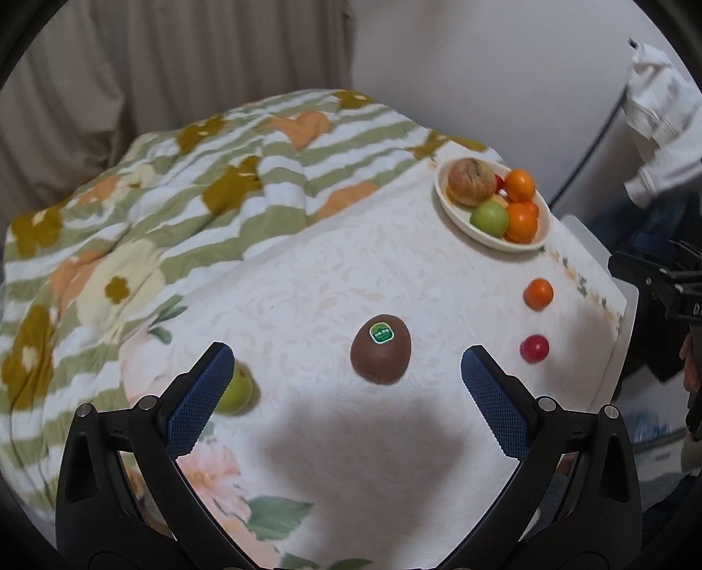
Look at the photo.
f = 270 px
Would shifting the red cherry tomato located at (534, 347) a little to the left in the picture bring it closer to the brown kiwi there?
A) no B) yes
B) yes
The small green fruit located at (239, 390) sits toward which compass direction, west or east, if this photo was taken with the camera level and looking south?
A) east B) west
A) east
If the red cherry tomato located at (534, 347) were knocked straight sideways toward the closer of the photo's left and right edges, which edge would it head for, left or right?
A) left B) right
B) right
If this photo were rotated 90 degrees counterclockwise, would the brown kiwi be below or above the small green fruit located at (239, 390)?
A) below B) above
B) above
